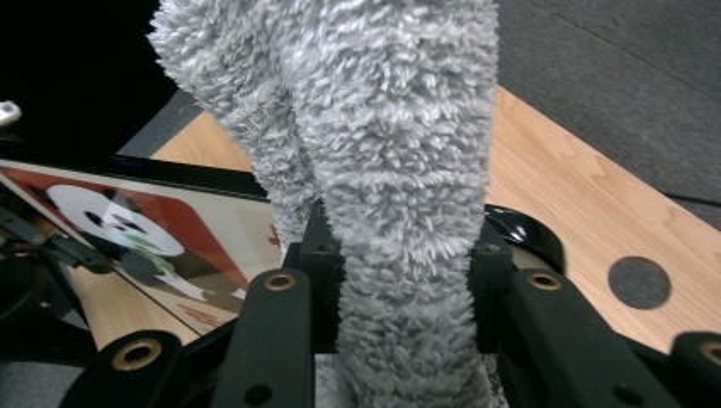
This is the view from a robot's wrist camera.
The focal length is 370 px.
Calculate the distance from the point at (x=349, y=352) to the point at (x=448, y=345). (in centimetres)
2.1 centimetres
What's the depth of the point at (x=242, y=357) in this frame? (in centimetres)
About 5.4 centimetres from the camera.
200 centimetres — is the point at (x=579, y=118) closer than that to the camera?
Yes
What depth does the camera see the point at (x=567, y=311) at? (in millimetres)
63 millimetres, roughly.
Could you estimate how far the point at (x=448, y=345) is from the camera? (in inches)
3.0 inches or so.
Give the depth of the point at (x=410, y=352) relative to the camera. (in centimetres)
Roughly 7.6 centimetres from the viewpoint.
